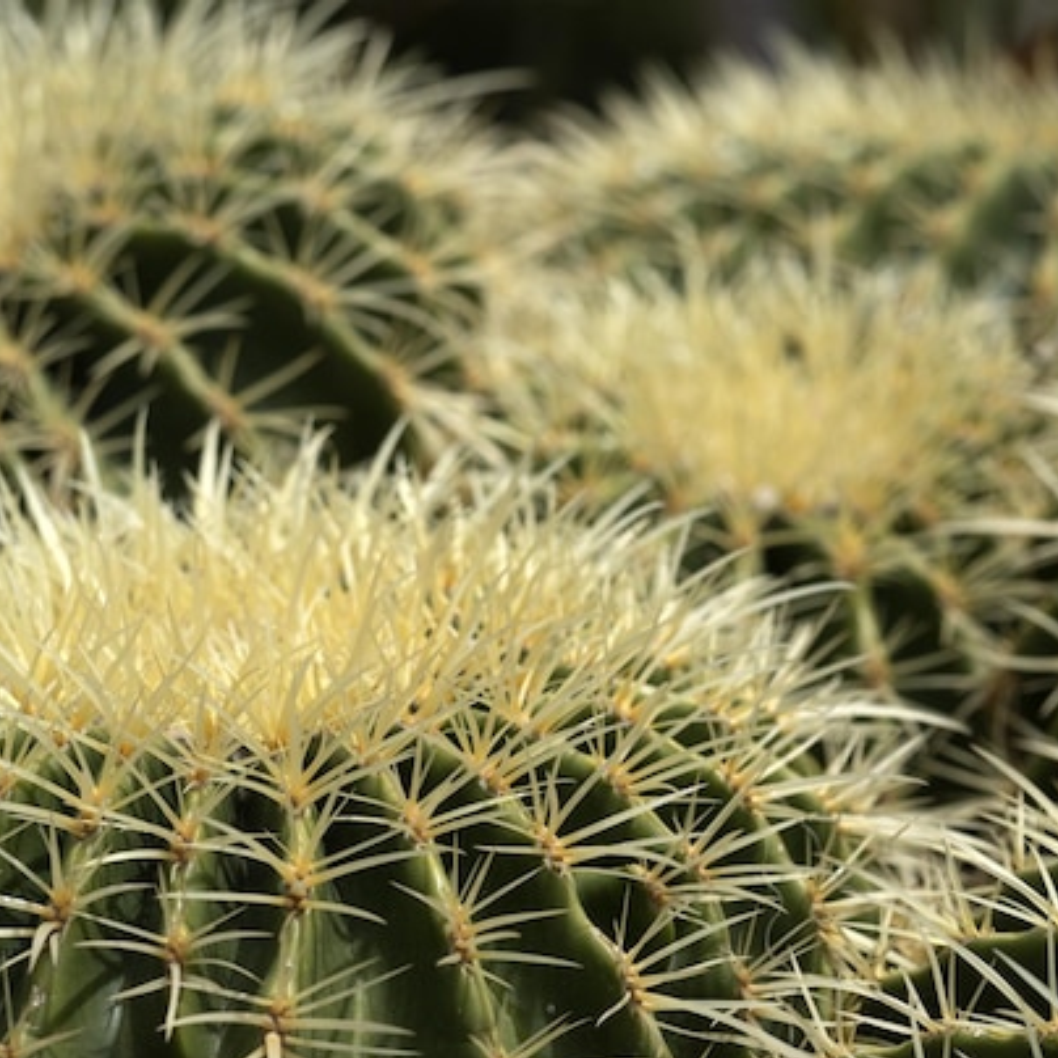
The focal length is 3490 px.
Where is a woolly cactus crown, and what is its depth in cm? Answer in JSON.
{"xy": [771, 386], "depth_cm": 126.7}
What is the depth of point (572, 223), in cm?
152.9
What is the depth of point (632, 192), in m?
1.537
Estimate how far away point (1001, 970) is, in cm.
99.7
